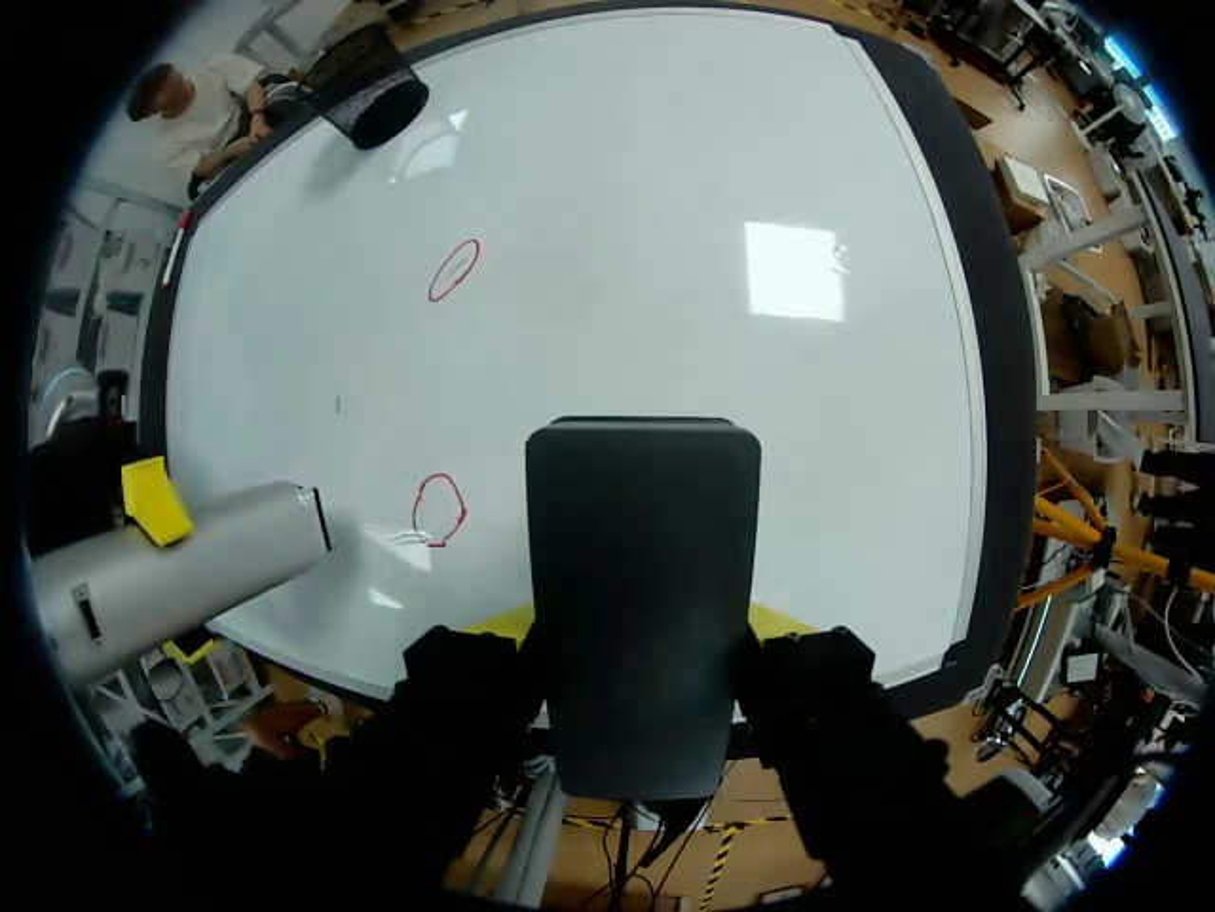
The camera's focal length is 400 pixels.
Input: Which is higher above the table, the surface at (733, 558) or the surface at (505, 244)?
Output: the surface at (733, 558)
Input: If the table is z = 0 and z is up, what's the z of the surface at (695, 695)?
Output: 13.6 cm
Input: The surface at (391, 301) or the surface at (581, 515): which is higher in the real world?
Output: the surface at (581, 515)
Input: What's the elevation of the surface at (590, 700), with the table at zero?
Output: 13.7 cm
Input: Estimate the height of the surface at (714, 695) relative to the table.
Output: 13.5 cm
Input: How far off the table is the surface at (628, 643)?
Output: 13.6 cm
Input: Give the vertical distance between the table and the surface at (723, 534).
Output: 13.5 cm
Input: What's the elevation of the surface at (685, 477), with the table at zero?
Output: 13.6 cm
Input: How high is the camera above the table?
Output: 21.6 cm
